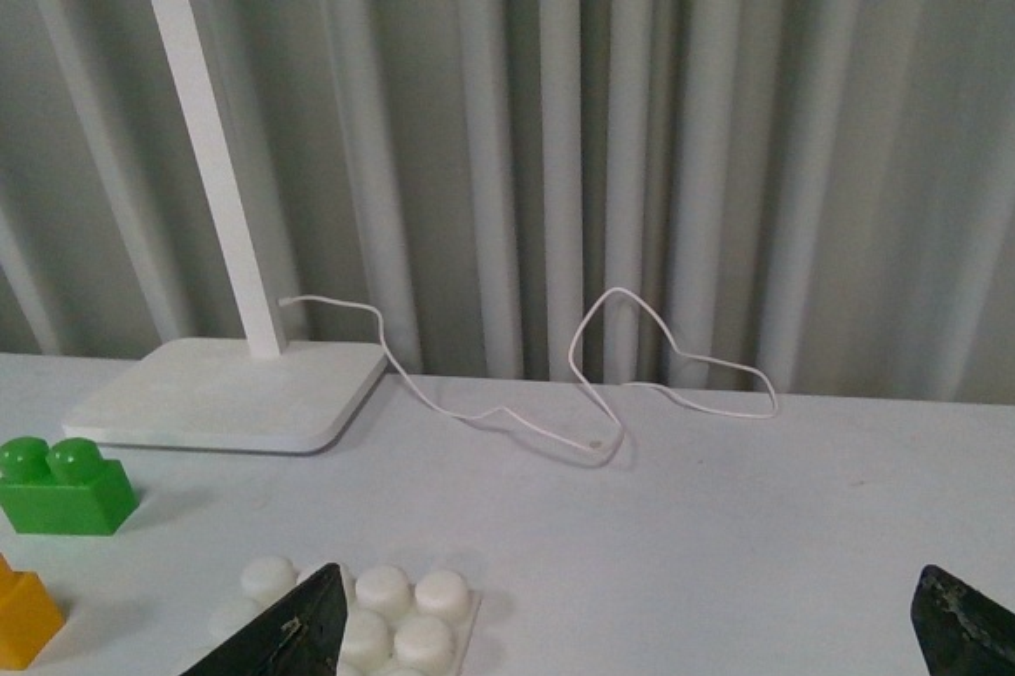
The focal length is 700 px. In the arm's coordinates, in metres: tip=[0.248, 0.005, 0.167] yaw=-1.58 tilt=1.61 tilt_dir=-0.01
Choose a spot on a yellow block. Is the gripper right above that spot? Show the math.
Yellow block: pixel (21, 614)
Where the gripper would land: below the image
Error right in the image ~ -0.279 m
Error up in the image ~ 0.177 m
Image right, in the arm's axes = (cos(yaw), sin(yaw)) = (cos(-1.58), sin(-1.58)) = (-0.009, -1.000)
Image up, in the arm's axes = (-sin(yaw), cos(yaw)) = (1.000, -0.009)
Move = error right * image right + error up * image up = -0.279 * (-0.009, -1.000) + 0.177 * (1.000, -0.009) = (0.180, 0.277) m
Goal = tip + move = (0.248, 0.005) + (0.180, 0.277) = (0.428, 0.282) m
Distance to move = sqrt(0.180**2 + 0.277**2) = 0.330 m
Lined up (within 0.02 m)? 0.330 >= 0.02, so no
